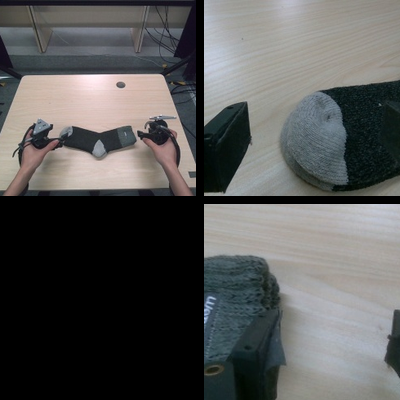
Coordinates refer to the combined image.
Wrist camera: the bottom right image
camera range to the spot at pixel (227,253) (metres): 0.195
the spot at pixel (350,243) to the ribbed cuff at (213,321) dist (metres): 0.111
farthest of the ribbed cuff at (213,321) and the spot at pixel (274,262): spot at pixel (274,262)
